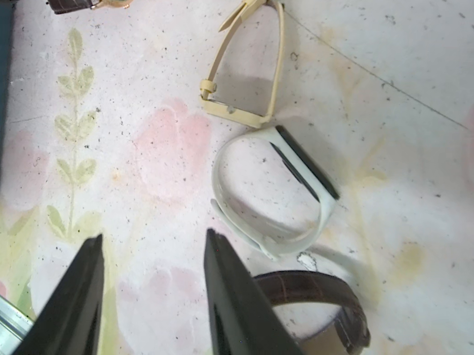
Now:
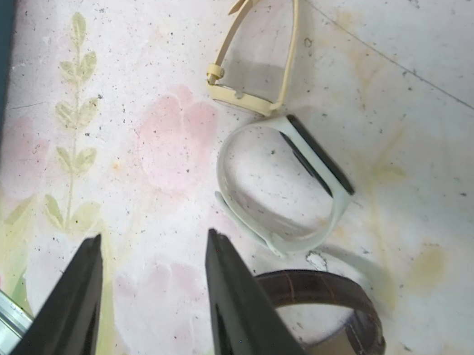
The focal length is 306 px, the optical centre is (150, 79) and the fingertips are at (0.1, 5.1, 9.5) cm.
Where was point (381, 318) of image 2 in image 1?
[366, 313]
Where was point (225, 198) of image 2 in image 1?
[220, 205]
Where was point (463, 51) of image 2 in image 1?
[435, 63]
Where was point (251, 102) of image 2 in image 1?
[242, 116]
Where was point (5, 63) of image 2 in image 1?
[4, 79]
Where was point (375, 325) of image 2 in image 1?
[361, 319]
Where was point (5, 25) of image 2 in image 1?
[3, 41]
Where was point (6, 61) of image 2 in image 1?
[5, 77]
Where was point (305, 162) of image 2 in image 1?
[293, 170]
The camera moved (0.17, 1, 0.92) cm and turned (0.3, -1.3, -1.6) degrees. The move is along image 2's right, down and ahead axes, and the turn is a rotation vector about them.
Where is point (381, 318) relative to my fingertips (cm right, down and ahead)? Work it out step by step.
Same point in image 1: (366, 313)
Lens distortion: small
Corrected for the turn = (366, 313) rotated by (-0.3, 1.3, 1.6) degrees = (371, 326)
Disparity in x = 371 − 381 = -10 px
Pixels from centre = 371 − 150 = 221 px
Depth = (focal length × move right − pixels from centre × move ahead) / disparity = (306 × 0.17 − 221 × 0.92) / (-10) = (52.02 − 203.32) / (-10) = -151.3 / (-10) = 15.1 cm
Right of the camera ≈ 11.4 cm
Down from the camera ≈ 11.1 cm
From the fingertips = (right, down, depth) − fingertips = (11.4, 11.1, 15.1) − (0.1, 5.1, 9.5) = (11.3, 6.0, 5.6) cm
Between the fingers? no
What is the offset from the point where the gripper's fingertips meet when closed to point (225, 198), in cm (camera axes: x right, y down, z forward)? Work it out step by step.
Same point in image 1: (220, 205)
Lens distortion: small, but non-square pixels can throw off triangulation
Depth by eye ≈ 17.3 cm
Right of the camera ≈ 4.2 cm
Down from the camera ≈ 6.3 cm
From the fingertips = (right, down, depth) − fingertips = (4.2, 6.3, 17.3) − (0.1, 5.1, 9.5) = (4.1, 1.2, 7.8) cm
Between the fingers? no
